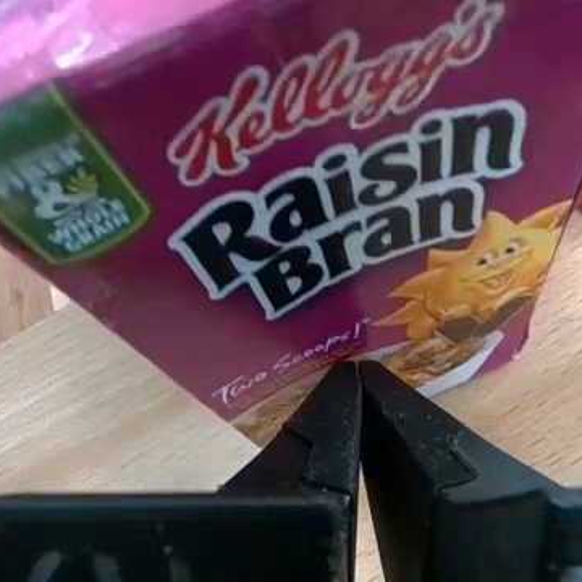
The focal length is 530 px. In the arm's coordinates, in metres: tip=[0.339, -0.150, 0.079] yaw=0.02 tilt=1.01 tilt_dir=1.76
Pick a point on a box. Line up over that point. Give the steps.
Box: pixel (303, 193)
Spot straight below the gripper: (363, 381)
Error right in the picture: about 0.002 m
Error up in the picture: about 0.001 m
Picture right, in the arm's axes = (cos(yaw), sin(yaw)) = (cos(0.02), sin(0.02)) = (1.000, 0.020)
Picture up, in the arm's axes = (-sin(yaw), cos(yaw)) = (-0.020, 1.000)
Move = error right * picture right + error up * picture up = 0.002 * (1.000, 0.020) + 0.001 * (-0.020, 1.000) = (0.002, 0.001) m
New position = tip + move = (0.339, -0.150) + (0.002, 0.001) = (0.341, -0.149) m
Distance to move = sqrt(0.002^2 + 0.001^2) = 0.002 m
Already lined up (within 0.02 m)? 0.002 < 0.02, so yes
